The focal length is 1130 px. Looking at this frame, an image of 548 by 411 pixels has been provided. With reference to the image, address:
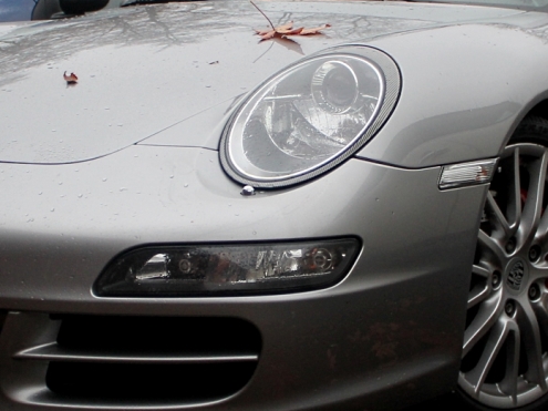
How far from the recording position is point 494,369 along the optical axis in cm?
263

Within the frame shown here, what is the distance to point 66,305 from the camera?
6.52 ft

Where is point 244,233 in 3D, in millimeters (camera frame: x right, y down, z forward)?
(-53, 49, 1996)

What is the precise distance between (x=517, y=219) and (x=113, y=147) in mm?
946

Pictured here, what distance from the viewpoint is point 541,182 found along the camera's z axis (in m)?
2.65

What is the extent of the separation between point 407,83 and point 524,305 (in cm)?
63

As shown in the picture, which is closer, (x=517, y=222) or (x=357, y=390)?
(x=357, y=390)

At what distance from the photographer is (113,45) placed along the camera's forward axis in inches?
110

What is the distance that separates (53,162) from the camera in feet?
7.19

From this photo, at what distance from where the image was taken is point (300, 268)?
2.03 metres

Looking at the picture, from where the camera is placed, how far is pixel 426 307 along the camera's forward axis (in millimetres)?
2228

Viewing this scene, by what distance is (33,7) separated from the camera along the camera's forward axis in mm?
5380

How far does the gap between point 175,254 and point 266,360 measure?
0.25 metres

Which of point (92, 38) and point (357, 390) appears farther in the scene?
point (92, 38)

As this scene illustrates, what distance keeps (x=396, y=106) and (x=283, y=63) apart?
1.04 feet

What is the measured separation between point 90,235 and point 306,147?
1.50 feet

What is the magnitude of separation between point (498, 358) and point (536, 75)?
0.66 meters

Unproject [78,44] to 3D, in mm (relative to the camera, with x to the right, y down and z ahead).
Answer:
(-498, -408, 2853)

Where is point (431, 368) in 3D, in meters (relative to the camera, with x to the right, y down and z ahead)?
(0.31, 0.33, 2.28)

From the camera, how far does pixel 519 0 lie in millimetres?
3239

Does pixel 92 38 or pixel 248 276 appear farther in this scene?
pixel 92 38
